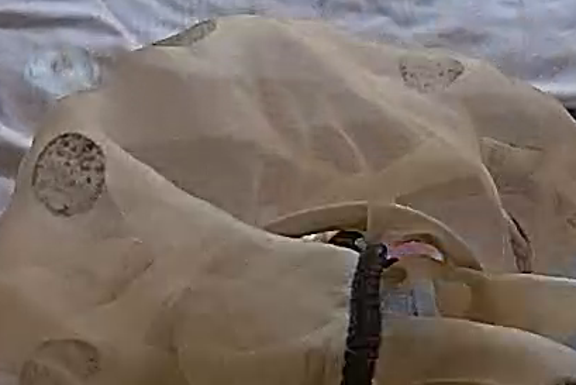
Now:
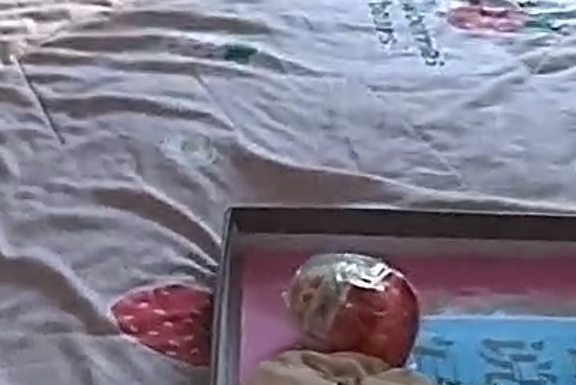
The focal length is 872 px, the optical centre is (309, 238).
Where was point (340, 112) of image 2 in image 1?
out of view
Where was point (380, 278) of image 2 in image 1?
hidden
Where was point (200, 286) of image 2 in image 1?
hidden
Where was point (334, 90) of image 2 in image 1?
out of view
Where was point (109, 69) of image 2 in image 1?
out of view
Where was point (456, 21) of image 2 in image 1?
out of view
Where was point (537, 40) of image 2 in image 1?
out of view
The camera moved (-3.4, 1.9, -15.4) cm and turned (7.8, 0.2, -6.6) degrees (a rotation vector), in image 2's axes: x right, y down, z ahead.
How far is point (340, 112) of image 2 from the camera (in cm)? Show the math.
Same point in image 1: out of view, so can't triangulate
Depth by eye ≈ 61.1 cm
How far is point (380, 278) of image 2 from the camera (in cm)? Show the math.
Same point in image 1: hidden, so can't triangulate
Depth by eye ≈ 41.7 cm
